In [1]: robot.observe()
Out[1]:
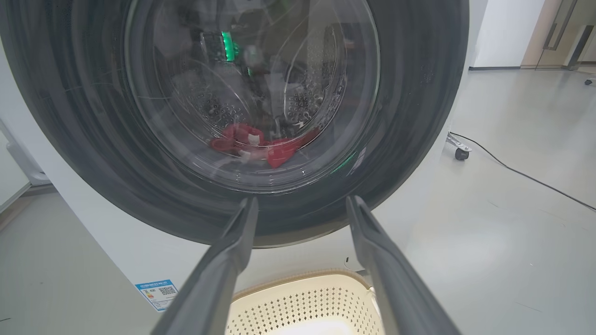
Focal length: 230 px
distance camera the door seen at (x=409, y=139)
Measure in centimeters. 29.9
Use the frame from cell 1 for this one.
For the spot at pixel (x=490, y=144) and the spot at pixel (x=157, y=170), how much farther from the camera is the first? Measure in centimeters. 80.8
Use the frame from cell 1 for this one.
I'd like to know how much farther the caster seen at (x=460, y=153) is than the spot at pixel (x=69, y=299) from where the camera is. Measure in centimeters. 49.7
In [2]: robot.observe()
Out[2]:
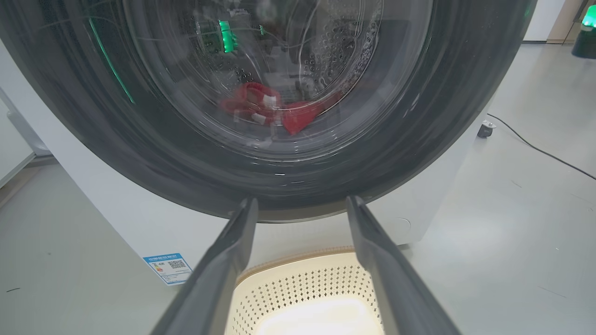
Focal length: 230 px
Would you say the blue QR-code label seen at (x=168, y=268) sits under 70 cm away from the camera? yes
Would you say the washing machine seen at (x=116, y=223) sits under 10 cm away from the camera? no
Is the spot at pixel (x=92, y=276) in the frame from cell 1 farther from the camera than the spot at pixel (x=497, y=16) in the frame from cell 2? yes
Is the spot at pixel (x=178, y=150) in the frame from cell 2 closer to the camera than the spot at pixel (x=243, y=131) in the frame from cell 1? yes
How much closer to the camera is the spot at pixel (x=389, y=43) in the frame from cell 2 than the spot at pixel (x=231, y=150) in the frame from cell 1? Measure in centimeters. 12.8
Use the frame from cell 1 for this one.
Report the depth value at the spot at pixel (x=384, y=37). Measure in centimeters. 26.4
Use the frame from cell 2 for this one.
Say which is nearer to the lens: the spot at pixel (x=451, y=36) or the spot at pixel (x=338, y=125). spot at pixel (x=451, y=36)
